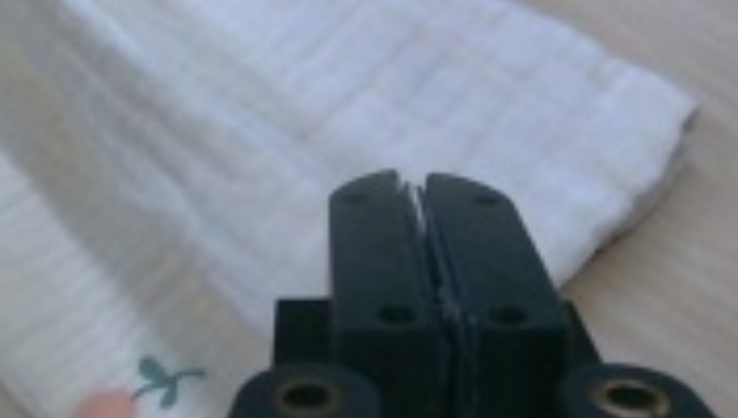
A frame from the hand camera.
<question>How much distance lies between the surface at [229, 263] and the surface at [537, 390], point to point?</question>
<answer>I get 0.114 m.</answer>
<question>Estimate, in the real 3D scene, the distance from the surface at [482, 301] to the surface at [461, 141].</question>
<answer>Around 0.117 m.</answer>
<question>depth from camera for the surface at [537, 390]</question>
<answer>It's about 0.079 m away.</answer>
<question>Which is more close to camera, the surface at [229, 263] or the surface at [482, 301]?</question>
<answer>The surface at [482, 301] is nearer.</answer>
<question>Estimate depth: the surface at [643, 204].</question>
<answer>Estimated at 0.184 m.</answer>
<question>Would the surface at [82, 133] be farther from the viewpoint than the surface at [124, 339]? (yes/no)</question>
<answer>Yes.</answer>
